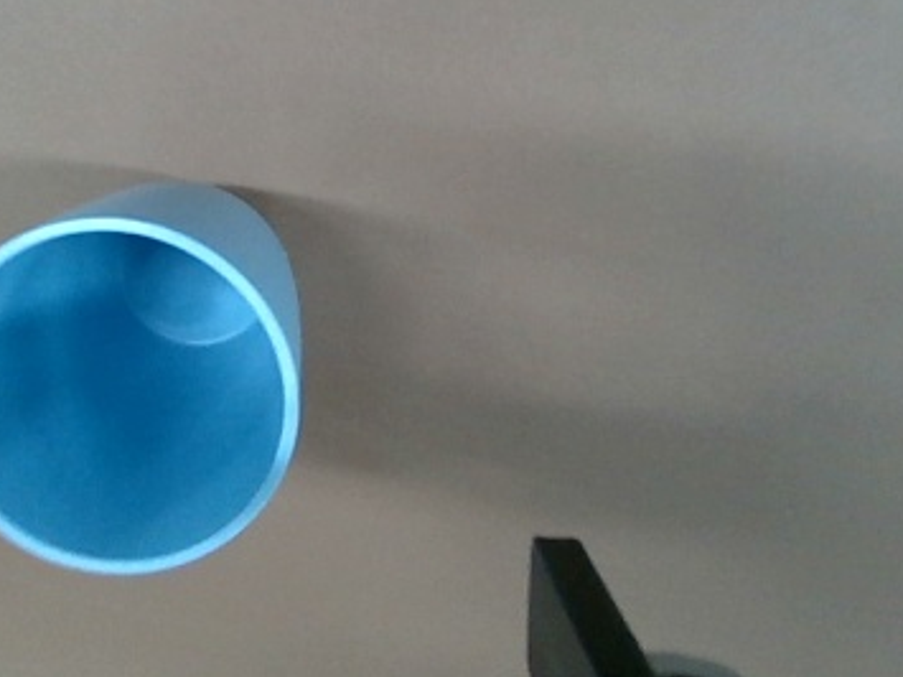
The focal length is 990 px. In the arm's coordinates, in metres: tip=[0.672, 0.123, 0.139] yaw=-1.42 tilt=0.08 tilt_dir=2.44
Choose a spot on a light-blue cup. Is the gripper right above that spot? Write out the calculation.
Light-blue cup: at (113, 372)
Where the gripper would land: (274, 442)
Gap right in the image ≈ -0.052 m
Gap up in the image ≈ -0.009 m, after correcting for the viewing angle (in raw pixels, the point is above the landing spot)
Image right, in the arm's axes = (cos(yaw), sin(yaw)) = (cos(-1.42), sin(-1.42)) = (0.150, -0.989)
Image up, in the arm's axes = (-sin(yaw), cos(yaw)) = (0.989, 0.150)
Move = gap right · image right + gap up · image up = -0.052 · (0.150, -0.989) + (-0.009) · (0.989, 0.150) = (-0.017, 0.050) m
Goal = tip + move = (0.672, 0.123) + (-0.017, 0.050) = (0.655, 0.173) m
Length of the move = √((-0.017)² + 0.050²) = 0.053 m
Lined up (within 0.02 m)? 0.053 ≥ 0.02, so no
